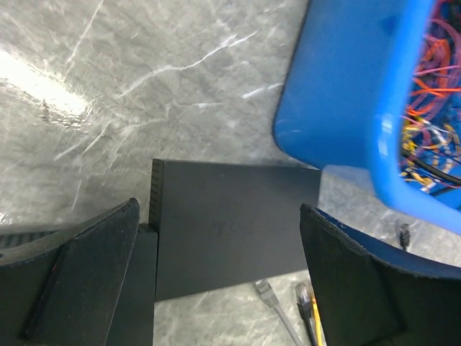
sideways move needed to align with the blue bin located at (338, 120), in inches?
Right by 3.0 in.

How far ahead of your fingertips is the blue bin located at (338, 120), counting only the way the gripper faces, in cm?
6.5 cm.

